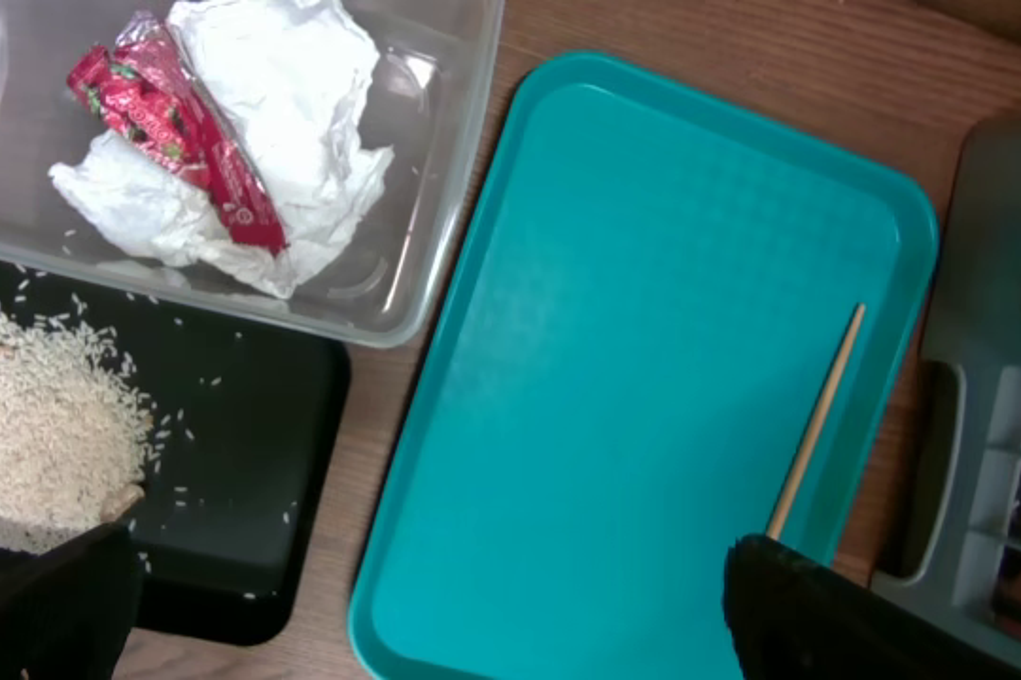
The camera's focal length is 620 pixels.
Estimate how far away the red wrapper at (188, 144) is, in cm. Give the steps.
Real size ~ 12.8 cm
Opposite edges: (113, 53), (277, 251)
Size in the image = sqrt((277 - 113)**2 + (251 - 53)**2) = 257 px
Depth = focal length * real size / size in the image = 620 * 12.8 / 257 = 30.9 cm
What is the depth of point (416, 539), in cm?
39.0
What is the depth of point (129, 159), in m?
0.34
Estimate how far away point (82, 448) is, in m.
0.36
